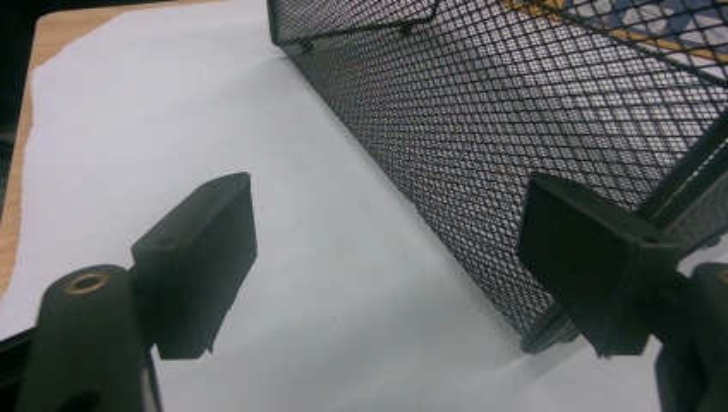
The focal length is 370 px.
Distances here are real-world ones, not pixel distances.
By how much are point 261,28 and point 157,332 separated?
1.249ft

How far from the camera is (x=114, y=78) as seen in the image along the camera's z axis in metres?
0.297

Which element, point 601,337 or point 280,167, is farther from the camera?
point 280,167

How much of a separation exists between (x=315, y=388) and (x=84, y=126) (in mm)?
237

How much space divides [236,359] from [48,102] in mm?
253

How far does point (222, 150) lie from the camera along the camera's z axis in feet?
0.796

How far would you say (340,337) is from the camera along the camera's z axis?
16.0 centimetres

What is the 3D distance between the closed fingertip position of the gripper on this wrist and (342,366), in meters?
0.084

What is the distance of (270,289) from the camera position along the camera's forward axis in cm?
17.4

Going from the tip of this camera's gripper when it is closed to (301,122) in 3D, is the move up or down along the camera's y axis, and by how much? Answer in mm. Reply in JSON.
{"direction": "up", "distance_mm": 56}

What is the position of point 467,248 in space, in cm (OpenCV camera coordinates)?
(5.4, 2.2, 19.5)

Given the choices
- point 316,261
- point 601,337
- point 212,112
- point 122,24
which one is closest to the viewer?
point 601,337

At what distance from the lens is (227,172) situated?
0.747 feet

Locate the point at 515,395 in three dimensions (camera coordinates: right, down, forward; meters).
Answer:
(0.060, 0.075, 0.147)

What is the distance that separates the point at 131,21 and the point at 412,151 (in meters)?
0.335

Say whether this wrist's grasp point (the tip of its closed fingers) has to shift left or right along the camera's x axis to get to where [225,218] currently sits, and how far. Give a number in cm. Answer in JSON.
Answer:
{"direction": "left", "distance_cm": 3.8}

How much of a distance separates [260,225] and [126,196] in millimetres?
80

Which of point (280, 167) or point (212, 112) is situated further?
point (212, 112)

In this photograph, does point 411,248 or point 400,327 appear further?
point 411,248

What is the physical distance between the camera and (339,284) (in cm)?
17.8

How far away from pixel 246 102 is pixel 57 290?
24.1cm

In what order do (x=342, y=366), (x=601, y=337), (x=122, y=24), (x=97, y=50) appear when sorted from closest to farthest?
1. (x=601, y=337)
2. (x=342, y=366)
3. (x=97, y=50)
4. (x=122, y=24)

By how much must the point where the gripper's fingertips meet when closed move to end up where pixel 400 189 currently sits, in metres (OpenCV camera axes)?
(0.017, -0.005, 0.118)

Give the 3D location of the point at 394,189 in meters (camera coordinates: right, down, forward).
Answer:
(0.018, -0.010, 0.226)

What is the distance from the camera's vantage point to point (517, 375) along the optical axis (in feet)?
0.500

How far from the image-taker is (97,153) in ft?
0.763

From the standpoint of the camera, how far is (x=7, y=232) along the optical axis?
0.198 meters
